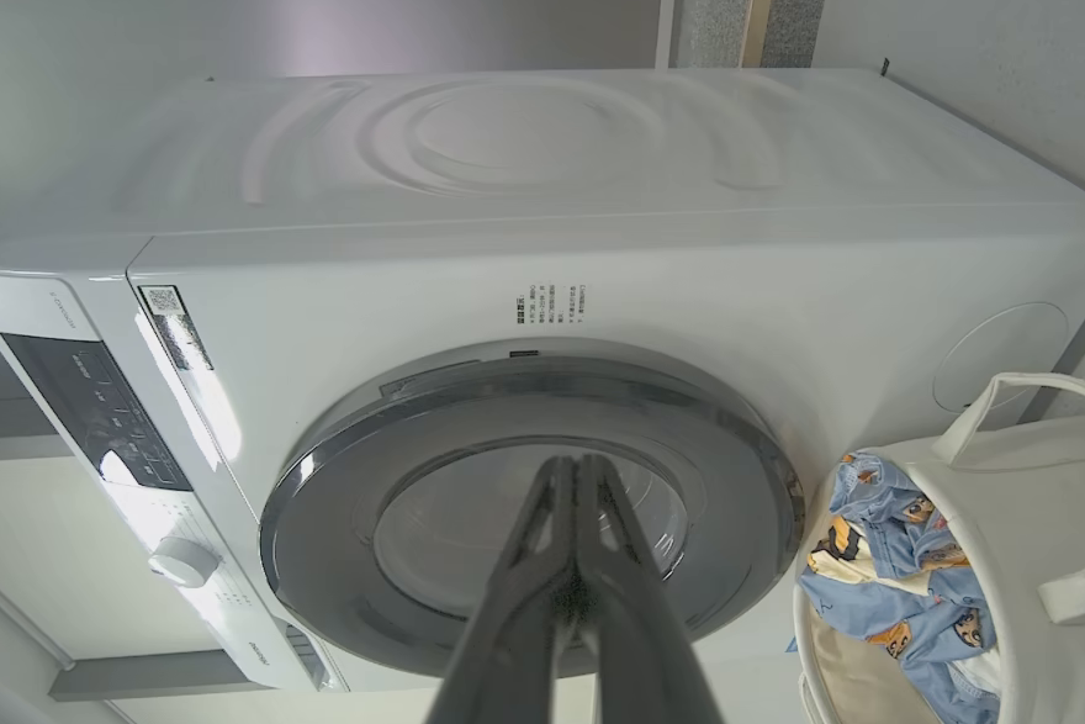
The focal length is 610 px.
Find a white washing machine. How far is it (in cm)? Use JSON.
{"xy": [370, 289], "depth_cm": 39.9}
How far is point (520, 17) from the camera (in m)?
1.138
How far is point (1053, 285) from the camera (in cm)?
45.4
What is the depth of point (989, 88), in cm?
60.0
